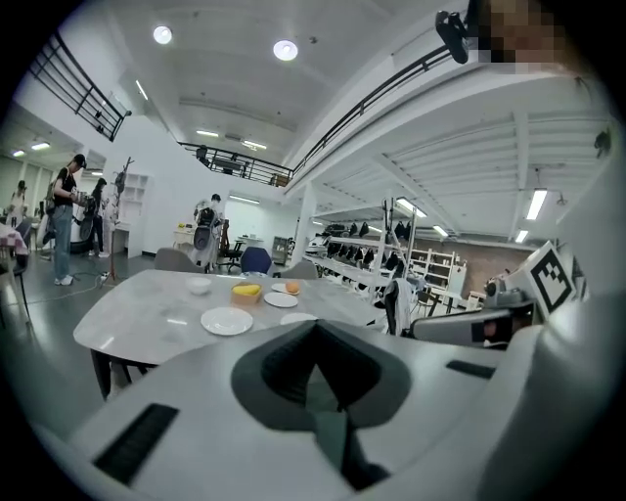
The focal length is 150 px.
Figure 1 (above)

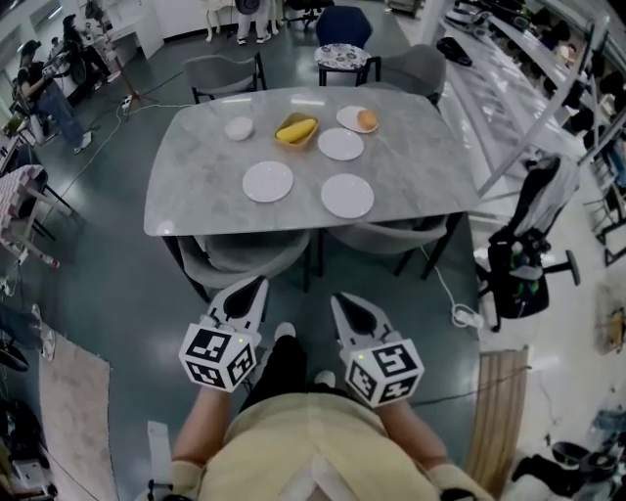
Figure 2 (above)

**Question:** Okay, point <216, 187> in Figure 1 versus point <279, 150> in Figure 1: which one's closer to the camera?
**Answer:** Point <216, 187> in Figure 1

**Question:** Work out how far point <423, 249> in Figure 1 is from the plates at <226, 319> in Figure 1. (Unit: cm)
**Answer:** Roughly 632 centimetres

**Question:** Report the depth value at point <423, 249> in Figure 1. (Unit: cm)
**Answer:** Roughly 489 centimetres

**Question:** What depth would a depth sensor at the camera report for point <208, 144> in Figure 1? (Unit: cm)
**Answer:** Roughly 378 centimetres

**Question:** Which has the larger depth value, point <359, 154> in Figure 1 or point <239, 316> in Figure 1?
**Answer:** Point <359, 154> in Figure 1

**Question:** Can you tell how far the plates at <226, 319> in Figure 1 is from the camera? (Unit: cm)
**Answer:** Roughly 38 centimetres

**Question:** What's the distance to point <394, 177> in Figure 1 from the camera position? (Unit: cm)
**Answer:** Roughly 219 centimetres

